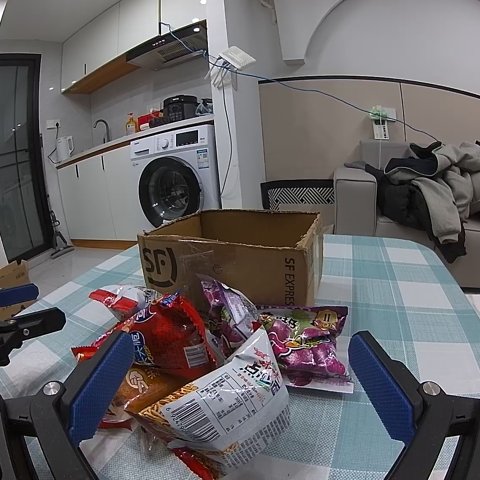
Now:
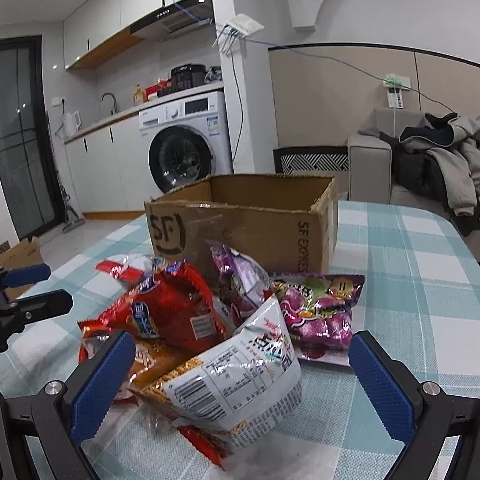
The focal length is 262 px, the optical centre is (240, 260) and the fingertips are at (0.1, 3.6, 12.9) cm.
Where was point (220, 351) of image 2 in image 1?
[213, 378]
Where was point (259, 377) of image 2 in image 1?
[250, 401]
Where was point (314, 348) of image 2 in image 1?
[301, 376]
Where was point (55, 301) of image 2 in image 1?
[50, 319]
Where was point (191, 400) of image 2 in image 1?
[187, 422]
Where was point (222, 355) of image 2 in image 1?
[215, 381]
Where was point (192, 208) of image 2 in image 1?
[184, 242]
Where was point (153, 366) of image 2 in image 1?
[148, 392]
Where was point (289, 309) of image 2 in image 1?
[276, 340]
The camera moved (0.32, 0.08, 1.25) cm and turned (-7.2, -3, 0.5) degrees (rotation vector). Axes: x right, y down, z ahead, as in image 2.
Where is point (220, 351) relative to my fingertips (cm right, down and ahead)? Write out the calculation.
In image 1: (213, 378)
Lens distortion: too large to triangulate
Depth by eye ≈ 12.6 cm
Right of the camera ≈ -1.0 cm
Down from the camera ≈ 4.6 cm
Offset = (right, down, depth) - fingertips = (-1.0, 4.6, 12.6) - (0.1, 3.6, 12.9) = (-1.1, 1.0, -0.3) cm
Between the fingers? yes
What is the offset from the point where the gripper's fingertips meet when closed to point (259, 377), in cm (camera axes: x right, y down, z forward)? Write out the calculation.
In image 1: (250, 401)
Lens distortion: too large to triangulate
Depth by eye ≈ 12.0 cm
Right of the camera ≈ 1.0 cm
Down from the camera ≈ 5.8 cm
Offset = (right, down, depth) - fingertips = (1.0, 5.8, 12.0) - (0.1, 3.6, 12.9) = (0.9, 2.2, -0.9) cm
Between the fingers? no
